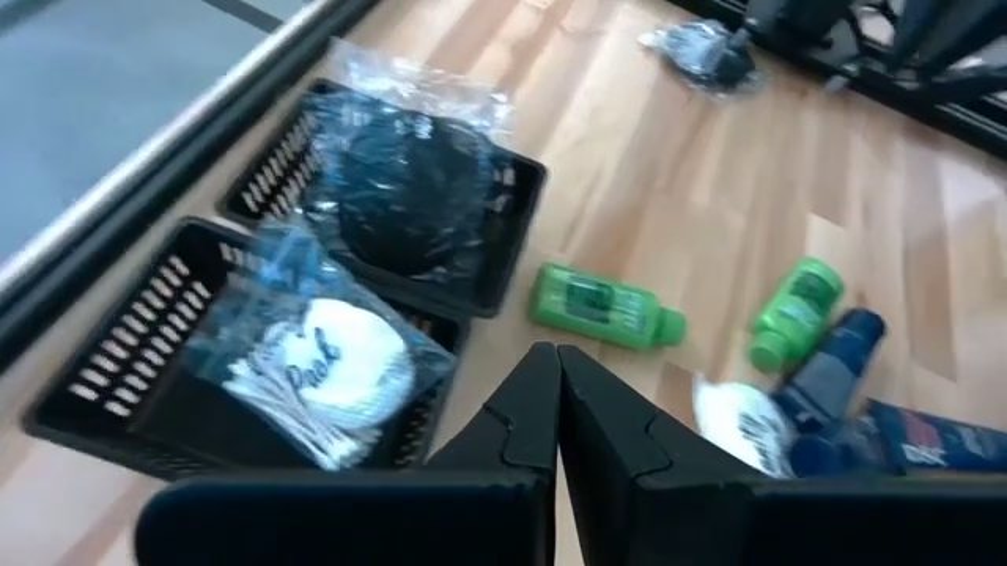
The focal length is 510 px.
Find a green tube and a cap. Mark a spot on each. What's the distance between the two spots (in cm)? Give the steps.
Green tube: at (589, 305), depth ~ 31.4 cm
Cap: at (771, 345), depth ~ 33.3 cm
Offset across the image ~ 12.7 cm
Depth offset = 33.3 - 31.4 = 1.9 cm
Straight-line distance = sqrt(offset across the image**2 + depth offset**2) = sqrt(12.7**2 + 1.9**2) = 12.8 cm
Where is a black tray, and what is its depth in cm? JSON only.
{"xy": [103, 395], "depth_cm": 22.8}
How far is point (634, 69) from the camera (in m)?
0.470
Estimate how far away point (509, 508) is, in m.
0.034
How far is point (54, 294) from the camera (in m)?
0.260
